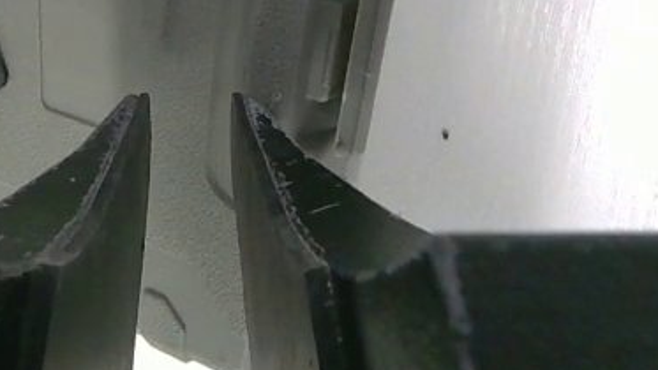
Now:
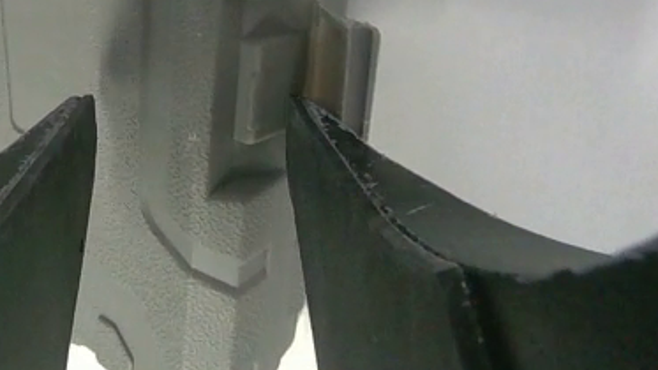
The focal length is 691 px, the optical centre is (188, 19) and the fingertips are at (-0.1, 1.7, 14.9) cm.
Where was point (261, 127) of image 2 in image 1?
[334, 85]
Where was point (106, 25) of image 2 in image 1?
out of view
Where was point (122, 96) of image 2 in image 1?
[192, 63]
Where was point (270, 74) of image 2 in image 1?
[344, 31]
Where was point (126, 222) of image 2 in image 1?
[186, 191]
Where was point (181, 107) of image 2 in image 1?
[263, 69]
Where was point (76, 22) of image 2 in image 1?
out of view
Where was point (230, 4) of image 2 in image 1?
out of view
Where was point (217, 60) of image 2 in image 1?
[306, 20]
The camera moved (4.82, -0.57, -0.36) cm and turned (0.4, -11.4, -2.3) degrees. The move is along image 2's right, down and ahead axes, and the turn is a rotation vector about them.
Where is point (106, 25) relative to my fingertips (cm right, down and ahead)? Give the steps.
In image 1: out of view, so can't triangulate
Estimated depth ≈ 15.6 cm
Right of the camera = (x − centre x) × depth / focal length = (106 − 188) × 15.6 / 691 = -1.9 cm
Down from the camera = (y − centre y) × depth / focal length = (25 − 19) × 15.6 / 691 = 0.1 cm
Offset = (right, down, depth) − fingertips = (-1.9, 0.1, 15.6) − (-0.1, 1.7, 14.9) = (-1.8, -1.6, 0.7) cm
Between the fingers? no
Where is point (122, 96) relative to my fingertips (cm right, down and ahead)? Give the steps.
In image 1: (192, 63)
Lens distortion: small
Corrected for the turn = (192, 63) rotated by (-0.4, 11.4, 2.3) degrees = (330, 72)
Disparity in x = 330 − 122 = 208 px
Pixels from centre = 330 − 188 = 142 px
Depth = (focal length × move right − pixels from centre × move ahead) / disparity = (691 × 4.82 − 142 × (-0.36)) / 208 = (3330.62 − (-51.12)) / 208 = 3381.74 / 208 = 16.3 cm
Right of the camera = (x − centre x) × depth / focal length = (122 − 188) × 16.3 / 691 = -1.6 cm
Down from the camera = (y − centre y) × depth / focal length = (96 − 19) × 16.3 / 691 = 1.8 cm
Offset = (right, down, depth) − fingertips = (-1.6, 1.8, 16.3) − (-0.1, 1.7, 14.9) = (-1.5, 0.1, 1.4) cm
Between the fingers? maybe
